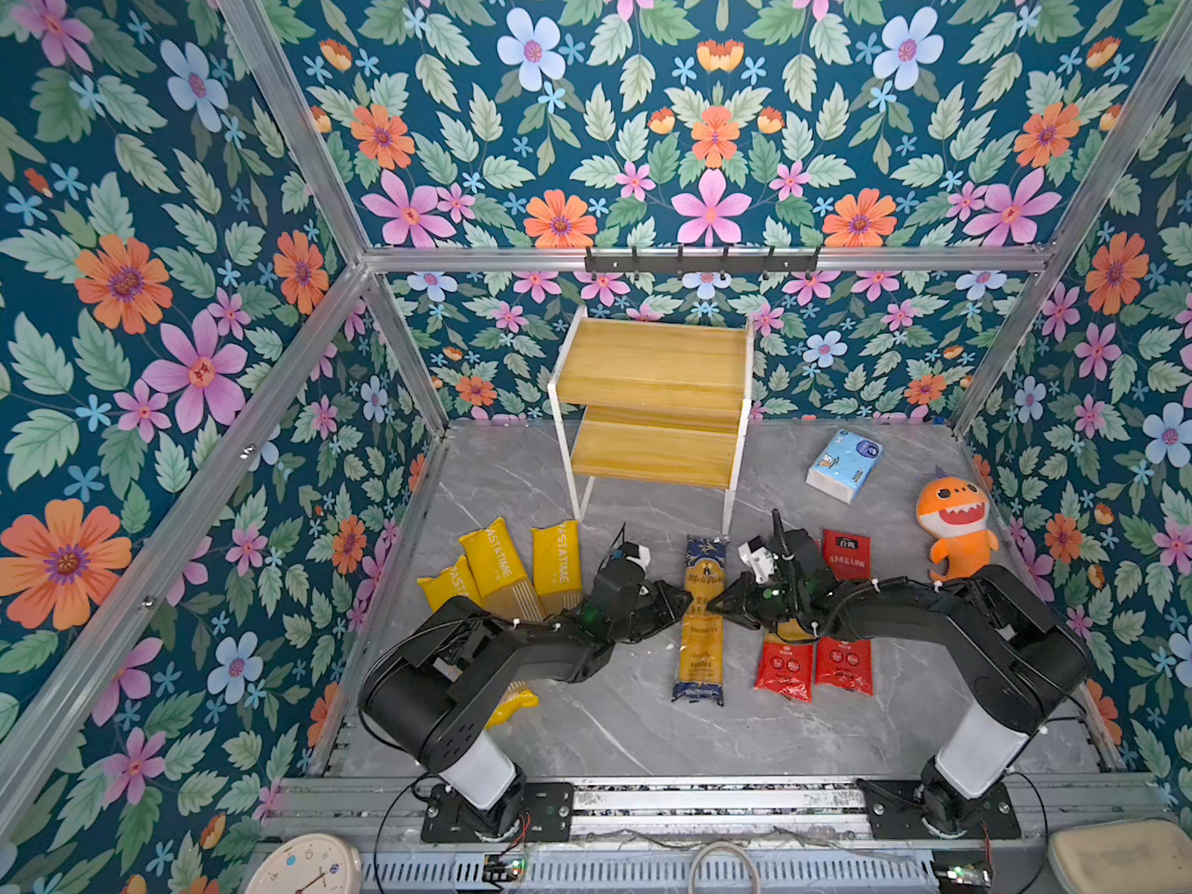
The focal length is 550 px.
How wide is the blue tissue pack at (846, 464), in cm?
10.8
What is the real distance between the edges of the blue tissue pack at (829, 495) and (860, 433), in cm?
14.9
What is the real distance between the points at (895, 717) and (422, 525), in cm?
92.2
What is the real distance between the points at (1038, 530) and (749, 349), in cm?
67.0
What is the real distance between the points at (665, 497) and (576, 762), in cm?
49.9
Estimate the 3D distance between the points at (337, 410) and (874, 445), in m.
0.997
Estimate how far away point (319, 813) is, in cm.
77.4
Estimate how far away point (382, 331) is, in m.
1.050
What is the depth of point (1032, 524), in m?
1.042
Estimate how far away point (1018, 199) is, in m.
0.883
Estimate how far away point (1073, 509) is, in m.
0.936
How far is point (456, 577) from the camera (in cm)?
96.9
